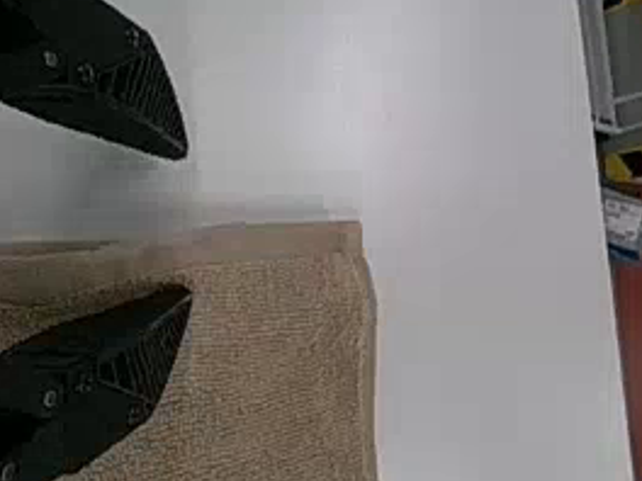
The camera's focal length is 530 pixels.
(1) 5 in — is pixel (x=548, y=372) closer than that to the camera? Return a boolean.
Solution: False
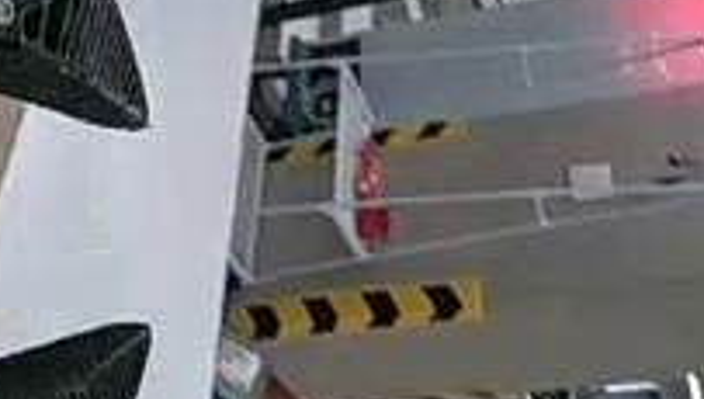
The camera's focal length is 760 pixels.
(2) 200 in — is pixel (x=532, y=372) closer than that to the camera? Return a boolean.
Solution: True
